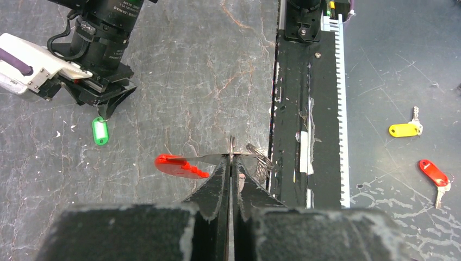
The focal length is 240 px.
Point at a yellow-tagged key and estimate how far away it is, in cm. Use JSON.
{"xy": [405, 130], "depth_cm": 39.6}
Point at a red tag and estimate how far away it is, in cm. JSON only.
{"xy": [431, 171], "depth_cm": 37.5}
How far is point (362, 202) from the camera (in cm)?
36.2
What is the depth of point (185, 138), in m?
0.390
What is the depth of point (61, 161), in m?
0.372
